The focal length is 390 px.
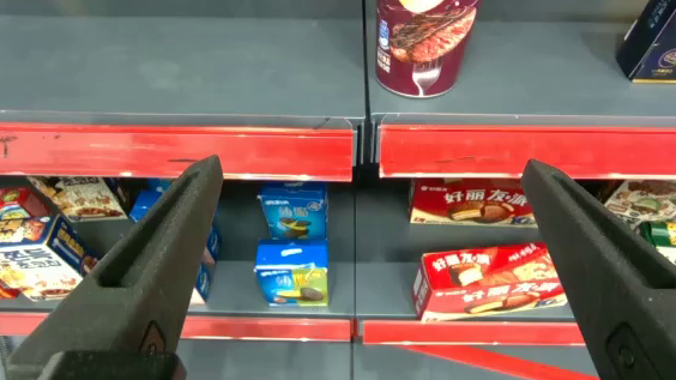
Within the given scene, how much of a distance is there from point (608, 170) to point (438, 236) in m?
0.38

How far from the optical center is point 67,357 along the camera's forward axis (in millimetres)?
62

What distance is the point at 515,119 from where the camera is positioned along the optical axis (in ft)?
0.88

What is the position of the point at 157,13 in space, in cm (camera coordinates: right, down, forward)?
(-17.2, -16.9, 37.2)

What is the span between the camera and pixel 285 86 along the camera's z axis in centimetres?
29.9

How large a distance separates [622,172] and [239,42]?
32.0 cm

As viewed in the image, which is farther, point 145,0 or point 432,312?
point 432,312

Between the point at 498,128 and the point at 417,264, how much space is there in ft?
1.26

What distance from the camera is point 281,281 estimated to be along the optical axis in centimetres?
51.4

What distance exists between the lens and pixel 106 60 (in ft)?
1.09

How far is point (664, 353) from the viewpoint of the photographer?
6.7cm

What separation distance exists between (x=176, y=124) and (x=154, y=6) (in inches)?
6.71

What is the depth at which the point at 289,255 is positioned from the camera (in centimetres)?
49.8

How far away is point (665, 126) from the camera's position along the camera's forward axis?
10.38 inches

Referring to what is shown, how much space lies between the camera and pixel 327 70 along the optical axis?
0.31 metres

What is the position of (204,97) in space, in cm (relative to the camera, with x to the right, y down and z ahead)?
(-10.1, -7.0, 29.8)

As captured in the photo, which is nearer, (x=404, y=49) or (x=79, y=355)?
(x=79, y=355)

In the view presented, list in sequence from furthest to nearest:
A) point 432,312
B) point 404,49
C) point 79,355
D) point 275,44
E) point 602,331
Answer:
point 432,312, point 275,44, point 404,49, point 602,331, point 79,355

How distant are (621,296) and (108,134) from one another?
306mm

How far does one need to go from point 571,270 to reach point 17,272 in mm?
657

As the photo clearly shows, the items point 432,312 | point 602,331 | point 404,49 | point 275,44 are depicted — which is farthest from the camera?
point 432,312

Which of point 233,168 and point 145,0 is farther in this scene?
point 145,0

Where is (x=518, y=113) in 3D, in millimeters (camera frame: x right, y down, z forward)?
(127, -54, 270)
